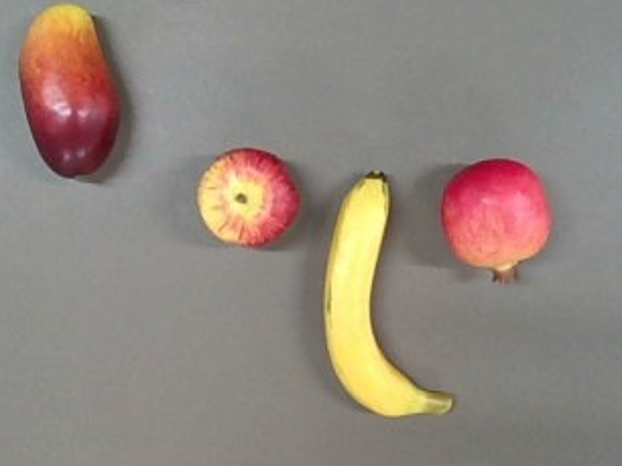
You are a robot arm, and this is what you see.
- the apple seen at (246,194) grasp width: 7 cm.
- the banana camera depth: 60 cm.
- the apple seen at (246,194) distance from viewpoint: 54 cm.
- Euclidean the banana seen at (379,387)–the apple seen at (246,194): 18 cm.
